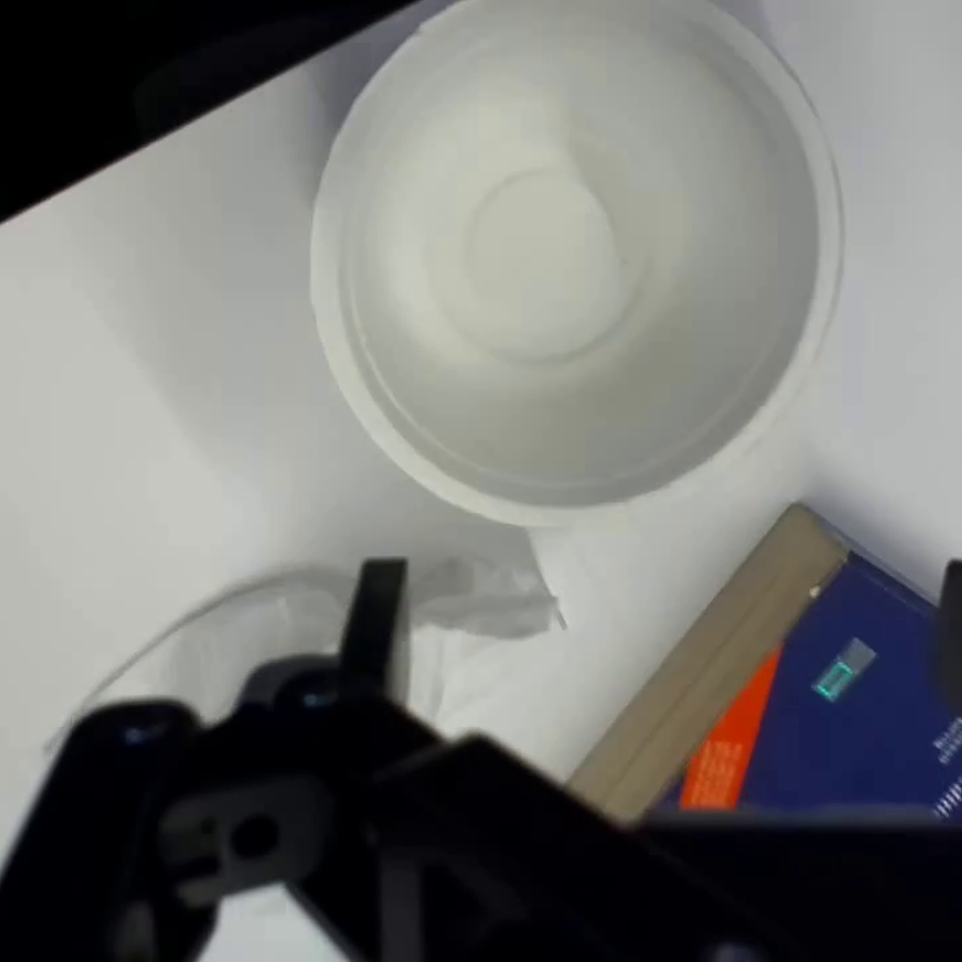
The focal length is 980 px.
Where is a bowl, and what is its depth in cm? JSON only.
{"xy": [576, 218], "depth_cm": 32.8}
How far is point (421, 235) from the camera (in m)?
0.317
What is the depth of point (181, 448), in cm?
34.6
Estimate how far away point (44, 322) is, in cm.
32.2
